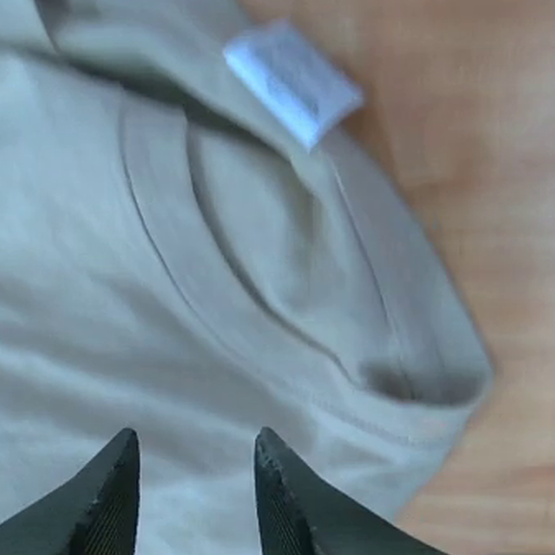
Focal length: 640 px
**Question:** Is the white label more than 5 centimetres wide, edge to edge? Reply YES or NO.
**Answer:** NO.

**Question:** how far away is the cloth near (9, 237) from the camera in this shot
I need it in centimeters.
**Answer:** 18.1 centimetres.

